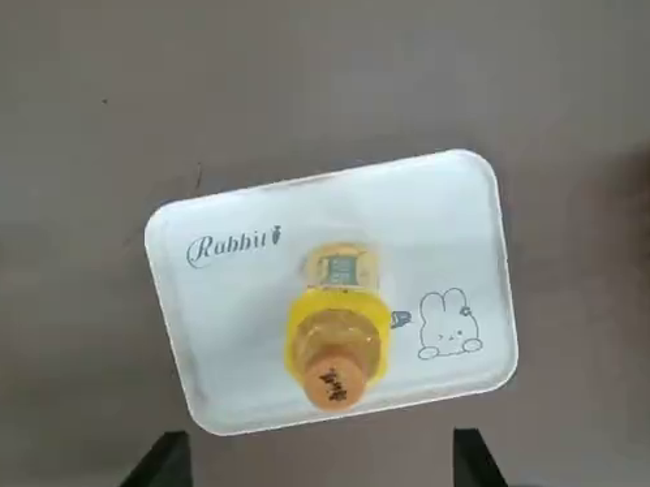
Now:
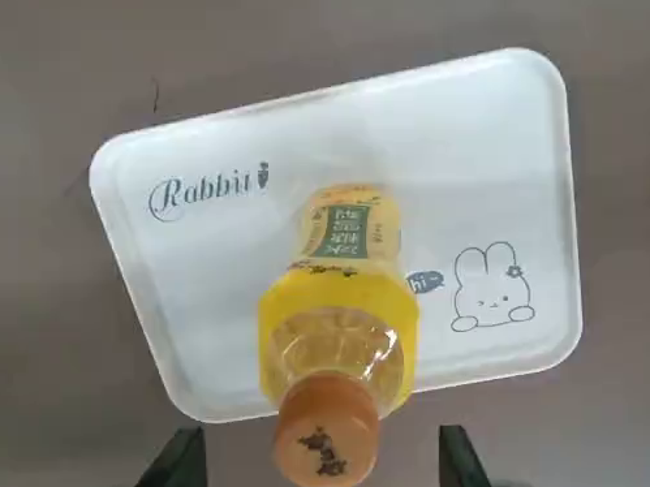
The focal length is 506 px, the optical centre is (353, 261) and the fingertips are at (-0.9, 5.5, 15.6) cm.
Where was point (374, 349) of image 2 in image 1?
[364, 334]
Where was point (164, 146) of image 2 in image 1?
[202, 212]
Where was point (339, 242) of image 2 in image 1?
[337, 277]
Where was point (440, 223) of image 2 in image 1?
[409, 273]
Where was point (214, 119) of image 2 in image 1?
[240, 193]
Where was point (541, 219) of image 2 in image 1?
[483, 272]
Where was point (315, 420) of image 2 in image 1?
[330, 362]
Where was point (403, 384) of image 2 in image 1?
[379, 371]
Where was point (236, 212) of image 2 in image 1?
[254, 262]
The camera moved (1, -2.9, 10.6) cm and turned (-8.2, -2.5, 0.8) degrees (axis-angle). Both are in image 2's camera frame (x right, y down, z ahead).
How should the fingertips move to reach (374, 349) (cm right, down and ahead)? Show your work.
Same point in image 1: (364, 334)
Lens distortion: small
With the camera's turn undone = (364, 334) rotated by (8.2, 2.5, -0.8) degrees = (386, 261)
Disparity in y = 261 − 349 = -88 px
Pixels from centre = 261 − 261 = 0 px
Depth = (focal length × move down − pixels from centre × move ahead) / disparity = (506 × (-2.9) − 0 × 10.6) / (-88) = (-1467.4 − 0) / (-88) = -1467.4 / (-88) = 16.7 cm
Right of the camera = (x − centre x) × depth / focal length = (374 − 353) × 16.7 / 506 = 0.7 cm
Down from the camera = (y − centre y) × depth / focal length = (349 − 261) × 16.7 / 506 = 2.9 cm
From the fingertips = (right, down, depth) − fingertips = (0.7, 2.9, 16.7) − (-0.9, 5.5, 15.6) = (1.6, -2.6, 1.1) cm
Between the fingers? no
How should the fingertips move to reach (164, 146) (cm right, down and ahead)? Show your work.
Same point in image 1: (202, 212)
Lens distortion: small
With the camera's turn undone = (202, 212) rotated by (8.2, 2.5, -0.8) degrees = (221, 140)
Disparity in x = 221 − 164 = 57 px
Pixels from centre = 221 − 353 = -132 px
Depth = (focal length × move right − pixels from centre × move ahead) / disparity = (506 × 1 − (-132) × 10.6) / 57 = (506 − (-1399.2)) / 57 = 1905.2 / 57 = 33.4 cm
Right of the camera = (x − centre x) × depth / focal length = (164 − 353) × 33.4 / 506 = -12.5 cm
Down from the camera = (y − centre y) × depth / focal length = (146 − 261) × 33.4 / 506 = -7.6 cm
From the fingertips = (right, down, depth) − fingertips = (-12.5, -7.6, 33.4) − (-0.9, 5.5, 15.6) = (-11.6, -13.1, 17.8) cm
Between the fingers? no
